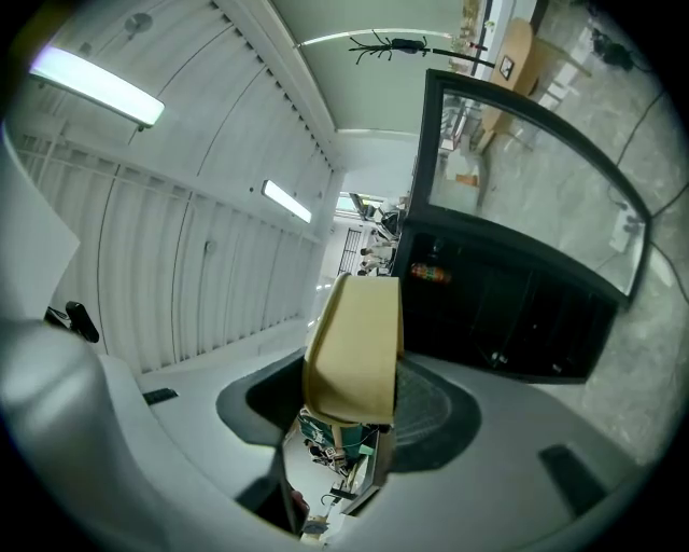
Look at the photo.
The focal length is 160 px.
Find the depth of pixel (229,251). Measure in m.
Its depth is about 1.691 metres.
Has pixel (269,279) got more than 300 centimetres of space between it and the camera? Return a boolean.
false
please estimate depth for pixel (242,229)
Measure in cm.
Approximately 179.2 centimetres.
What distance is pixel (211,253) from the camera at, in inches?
It's 57.5 inches away.
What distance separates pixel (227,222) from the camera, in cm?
The depth is 156.1 centimetres.
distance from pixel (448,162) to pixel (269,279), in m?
~2.739 metres
